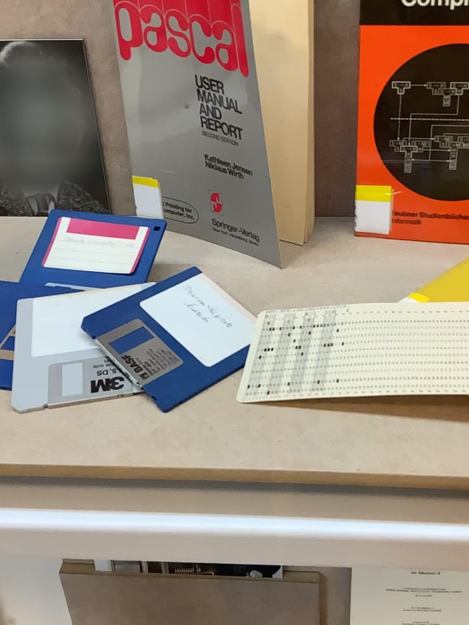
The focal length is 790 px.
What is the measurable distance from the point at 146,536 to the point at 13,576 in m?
0.69

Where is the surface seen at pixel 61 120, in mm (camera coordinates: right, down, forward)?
(-139, -154, 629)

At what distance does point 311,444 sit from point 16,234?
1.14 ft

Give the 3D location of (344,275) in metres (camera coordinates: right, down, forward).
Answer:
(0.08, -0.03, 0.57)

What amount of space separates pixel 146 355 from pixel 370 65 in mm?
276

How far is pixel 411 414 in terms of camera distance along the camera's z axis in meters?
0.44

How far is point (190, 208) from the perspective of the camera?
0.62 metres

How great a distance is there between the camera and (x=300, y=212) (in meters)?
0.61

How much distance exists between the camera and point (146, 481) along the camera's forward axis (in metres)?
0.43

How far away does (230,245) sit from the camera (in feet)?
2.00

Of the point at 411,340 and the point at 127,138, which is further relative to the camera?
the point at 127,138

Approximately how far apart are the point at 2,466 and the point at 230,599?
64 cm

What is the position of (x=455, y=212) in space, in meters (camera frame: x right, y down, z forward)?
(0.17, -0.08, 0.60)

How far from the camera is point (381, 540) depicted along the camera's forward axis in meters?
0.43

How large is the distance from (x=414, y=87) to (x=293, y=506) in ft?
1.05

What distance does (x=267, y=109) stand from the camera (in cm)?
54

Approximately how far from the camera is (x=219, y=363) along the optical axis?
48 cm

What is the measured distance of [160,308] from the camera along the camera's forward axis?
1.68ft

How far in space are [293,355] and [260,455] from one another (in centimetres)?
8
